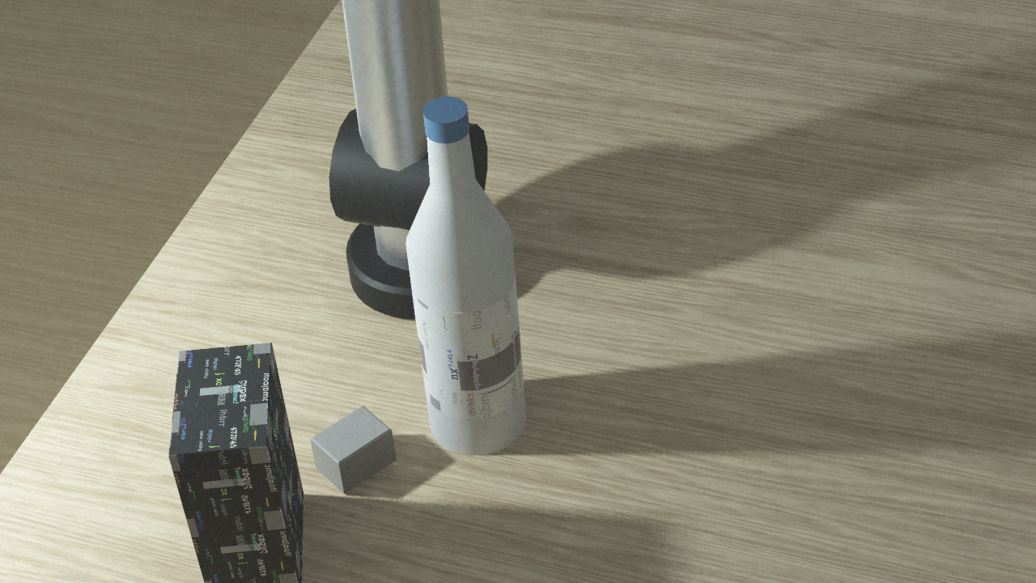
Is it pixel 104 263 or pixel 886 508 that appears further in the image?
pixel 104 263

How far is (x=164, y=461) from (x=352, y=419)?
0.155 m

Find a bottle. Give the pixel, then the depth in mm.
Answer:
(464,296), 1239 mm

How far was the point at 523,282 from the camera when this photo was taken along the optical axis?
1.493 meters

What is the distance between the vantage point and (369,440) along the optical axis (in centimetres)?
132.0

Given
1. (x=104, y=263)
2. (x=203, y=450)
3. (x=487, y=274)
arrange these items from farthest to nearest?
(x=104, y=263)
(x=487, y=274)
(x=203, y=450)

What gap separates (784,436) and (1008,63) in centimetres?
54.1

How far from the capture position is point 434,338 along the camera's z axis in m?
1.276

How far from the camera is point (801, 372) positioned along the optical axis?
139.6 centimetres

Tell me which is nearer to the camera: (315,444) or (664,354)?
(315,444)

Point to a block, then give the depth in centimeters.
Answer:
(353, 449), 131.3 centimeters

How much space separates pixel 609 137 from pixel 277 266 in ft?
1.102

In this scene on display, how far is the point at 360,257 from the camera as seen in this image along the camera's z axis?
58.11 inches

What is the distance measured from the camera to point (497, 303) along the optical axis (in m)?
1.256

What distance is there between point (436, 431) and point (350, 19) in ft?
1.050

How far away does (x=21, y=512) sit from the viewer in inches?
52.50

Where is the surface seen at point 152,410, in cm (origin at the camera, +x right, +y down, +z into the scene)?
(-29.2, 9.5, 140.6)

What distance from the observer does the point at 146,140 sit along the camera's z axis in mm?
2772

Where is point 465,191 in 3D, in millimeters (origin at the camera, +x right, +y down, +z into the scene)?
(-36, -69, 1207)
